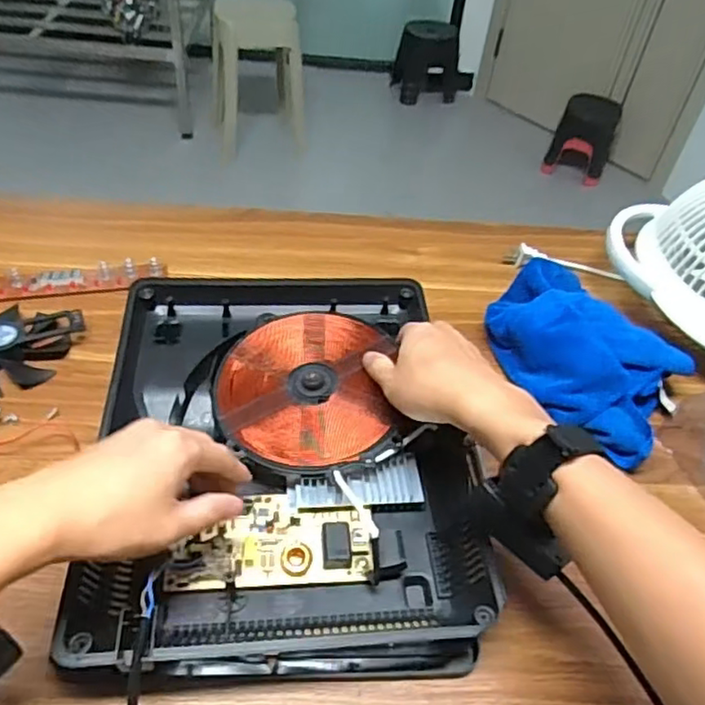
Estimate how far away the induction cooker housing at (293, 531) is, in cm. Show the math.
Edges: (62, 588), (504, 588)
Actual span ≈ 35.4 cm
Span in pixels = 504 - 62 = 442 px
Focal length ≈ 640 px
Distance = focal length · actual span / span in pixels = 640 · 35.4 / 442 = 51.3 cm
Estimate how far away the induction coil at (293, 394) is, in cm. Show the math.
Edges: (213, 411), (394, 413)
Actual span ≈ 14.7 cm
Span in pixels = √((394 - 213)² + (413 - 411)²) = 181 px
Distance = focal length · actual span / span in pixels = 640 · 14.7 / 181 = 52.0 cm
